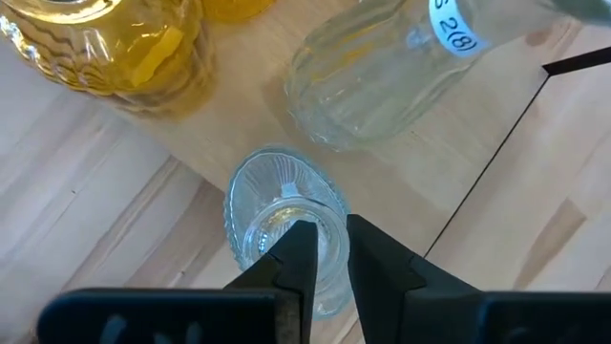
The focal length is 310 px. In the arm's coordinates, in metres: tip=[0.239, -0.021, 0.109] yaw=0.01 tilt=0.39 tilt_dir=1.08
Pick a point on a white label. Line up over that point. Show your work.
White label: pixel (455, 26)
Spot straight below the gripper: (289, 199)
Gap right in the image ≈ 0.020 m
Gap up in the image ≈ 0.055 m
Image right, in the arm's axes = (cos(yaw), sin(yaw)) = (cos(0.01), sin(0.01)) = (1.000, 0.010)
Image up, in the arm's axes = (-sin(yaw), cos(yaw)) = (-0.010, 1.000)
Move = gap right · image right + gap up · image up = 0.020 · (1.000, 0.010) + 0.055 · (-0.010, 1.000) = (0.019, 0.055) m
Target = tip + move = (0.239, -0.021) + (0.019, 0.055) = (0.258, 0.034) m
Distance to move = √(0.019² + 0.055²) = 0.058 m
Already lined up (within 0.02 m)? 0.058 ≥ 0.02, so no
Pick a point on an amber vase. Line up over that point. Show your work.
Amber vase: pixel (105, 48)
Spot straight below the gripper: (289, 199)
Gap right in the image ≈ -0.071 m
Gap up in the image ≈ 0.057 m
Image right, in the arm's axes = (cos(yaw), sin(yaw)) = (cos(0.01), sin(0.01)) = (1.000, 0.010)
Image up, in the arm's axes = (-sin(yaw), cos(yaw)) = (-0.010, 1.000)
Move = gap right · image right + gap up · image up = -0.071 · (1.000, 0.010) + 0.057 · (-0.010, 1.000) = (-0.072, 0.056) m
Target = tip + move = (0.239, -0.021) + (-0.072, 0.056) = (0.167, 0.035) m
Distance to move = √((-0.072)² + 0.056²) = 0.091 m
Already lined up (within 0.02 m)? 0.091 ≥ 0.02, so no
